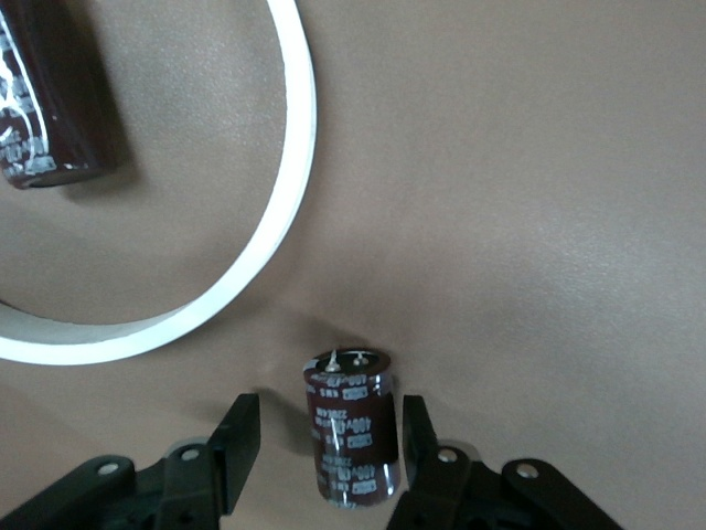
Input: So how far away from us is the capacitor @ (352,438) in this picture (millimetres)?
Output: About 137 mm.
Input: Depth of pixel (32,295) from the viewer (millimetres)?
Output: Close to 152 mm.
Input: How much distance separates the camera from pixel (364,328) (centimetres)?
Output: Depth: 15.7 cm.
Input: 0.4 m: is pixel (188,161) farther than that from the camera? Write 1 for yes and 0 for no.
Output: 0
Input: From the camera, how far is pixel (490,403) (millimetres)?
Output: I'd estimate 164 mm.
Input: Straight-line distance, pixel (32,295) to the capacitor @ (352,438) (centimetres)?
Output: Approximately 12.5 cm.
